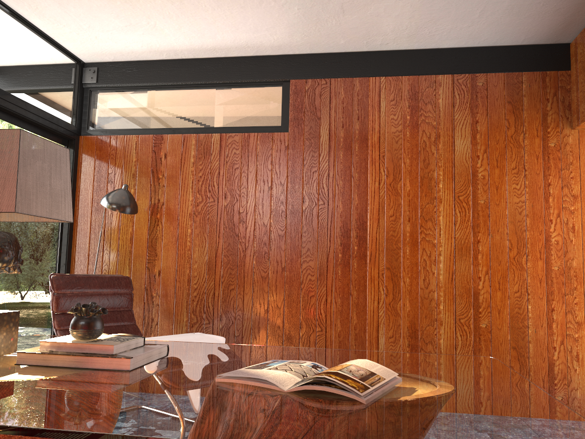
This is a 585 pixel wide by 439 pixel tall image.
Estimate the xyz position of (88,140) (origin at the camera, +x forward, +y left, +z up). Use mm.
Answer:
(4034, 1626, 630)

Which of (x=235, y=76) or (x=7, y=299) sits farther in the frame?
(x=235, y=76)

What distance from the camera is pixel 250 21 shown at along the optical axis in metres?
3.37

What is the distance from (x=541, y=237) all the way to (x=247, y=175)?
2.11 metres

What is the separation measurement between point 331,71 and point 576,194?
75.3 inches

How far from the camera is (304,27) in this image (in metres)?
3.43

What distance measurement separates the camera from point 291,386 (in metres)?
1.30

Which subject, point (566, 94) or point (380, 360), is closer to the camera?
point (380, 360)

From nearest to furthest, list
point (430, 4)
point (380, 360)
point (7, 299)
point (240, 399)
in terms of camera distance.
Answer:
1. point (240, 399)
2. point (380, 360)
3. point (430, 4)
4. point (7, 299)

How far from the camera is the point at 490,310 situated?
3447mm

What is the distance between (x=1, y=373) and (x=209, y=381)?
1.88ft

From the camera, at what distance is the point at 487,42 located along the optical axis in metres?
3.58

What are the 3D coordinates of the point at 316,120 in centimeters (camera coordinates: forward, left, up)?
(377, -18, 74)

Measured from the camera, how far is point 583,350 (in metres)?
3.33

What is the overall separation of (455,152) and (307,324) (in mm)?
1612

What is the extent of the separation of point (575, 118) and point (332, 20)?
5.83 feet

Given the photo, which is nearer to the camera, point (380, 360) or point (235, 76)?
point (380, 360)

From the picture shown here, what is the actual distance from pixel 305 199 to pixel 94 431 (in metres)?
2.89

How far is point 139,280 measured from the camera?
385 cm

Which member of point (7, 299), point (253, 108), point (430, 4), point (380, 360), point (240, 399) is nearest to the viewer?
point (240, 399)

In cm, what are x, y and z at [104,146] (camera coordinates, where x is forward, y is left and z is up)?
(400, 148, 58)

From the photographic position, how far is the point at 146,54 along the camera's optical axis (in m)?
3.93

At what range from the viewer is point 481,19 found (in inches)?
129
